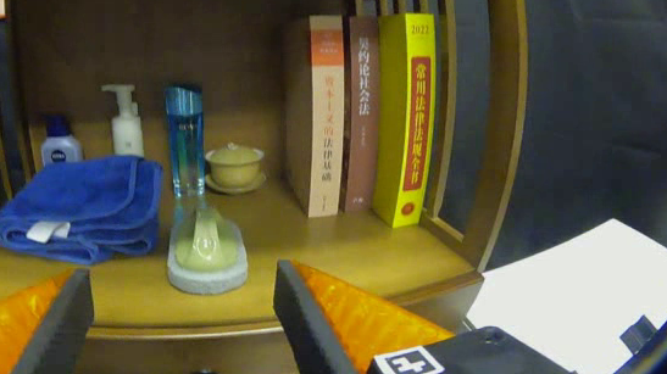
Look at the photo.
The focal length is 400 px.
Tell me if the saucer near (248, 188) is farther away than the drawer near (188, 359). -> Yes.
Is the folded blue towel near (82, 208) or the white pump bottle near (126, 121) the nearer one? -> The folded blue towel.
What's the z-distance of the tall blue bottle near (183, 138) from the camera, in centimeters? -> Approximately 53.5 cm.
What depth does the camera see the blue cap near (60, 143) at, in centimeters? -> Approximately 48.4 cm.
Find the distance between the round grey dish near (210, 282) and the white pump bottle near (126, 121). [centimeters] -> Approximately 33.2 cm.
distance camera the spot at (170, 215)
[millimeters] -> Approximately 503 mm.
